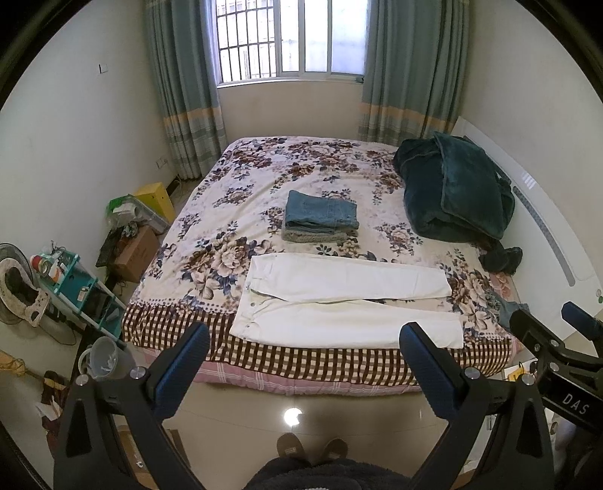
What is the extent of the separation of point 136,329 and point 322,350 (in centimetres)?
73.8

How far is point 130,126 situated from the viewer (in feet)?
4.434

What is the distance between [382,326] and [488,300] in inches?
22.89

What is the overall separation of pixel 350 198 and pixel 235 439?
4.551 feet

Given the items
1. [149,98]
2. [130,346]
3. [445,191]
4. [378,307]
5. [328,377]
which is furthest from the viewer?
[149,98]

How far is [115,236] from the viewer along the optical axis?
1.263m

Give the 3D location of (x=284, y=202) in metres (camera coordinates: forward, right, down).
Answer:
(1.131, -0.103, -0.257)

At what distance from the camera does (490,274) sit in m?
0.904

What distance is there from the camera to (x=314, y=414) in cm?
93.4

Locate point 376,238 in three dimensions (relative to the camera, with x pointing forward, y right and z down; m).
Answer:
(1.003, 0.317, -0.069)

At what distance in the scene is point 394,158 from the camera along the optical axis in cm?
139.5

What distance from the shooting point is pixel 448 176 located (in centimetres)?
94.3

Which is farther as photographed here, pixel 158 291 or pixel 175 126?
pixel 175 126

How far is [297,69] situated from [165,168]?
167.1cm

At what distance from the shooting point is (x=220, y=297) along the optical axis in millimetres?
799

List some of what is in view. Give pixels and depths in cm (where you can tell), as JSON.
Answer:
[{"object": "teal rack", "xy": [78, 279]}, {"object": "dark green blanket", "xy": [456, 188], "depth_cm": 89.6}, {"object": "floral bed", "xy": [234, 210], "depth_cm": 109.0}]

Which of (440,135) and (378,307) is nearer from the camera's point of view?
(378,307)

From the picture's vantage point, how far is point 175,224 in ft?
3.633
